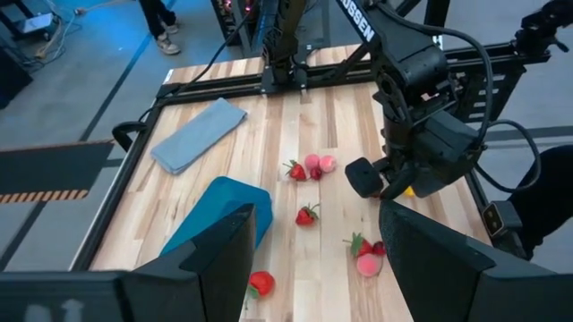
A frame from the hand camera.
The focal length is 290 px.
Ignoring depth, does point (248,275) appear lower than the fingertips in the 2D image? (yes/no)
yes
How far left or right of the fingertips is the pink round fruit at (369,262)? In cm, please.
right: 11.4
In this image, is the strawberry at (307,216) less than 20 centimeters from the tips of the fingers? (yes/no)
no
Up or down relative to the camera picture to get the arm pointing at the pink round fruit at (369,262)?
down
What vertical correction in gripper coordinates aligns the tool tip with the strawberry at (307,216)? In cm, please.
down: 21.1
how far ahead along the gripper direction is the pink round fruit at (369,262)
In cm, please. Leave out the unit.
27.9
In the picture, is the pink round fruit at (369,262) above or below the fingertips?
below
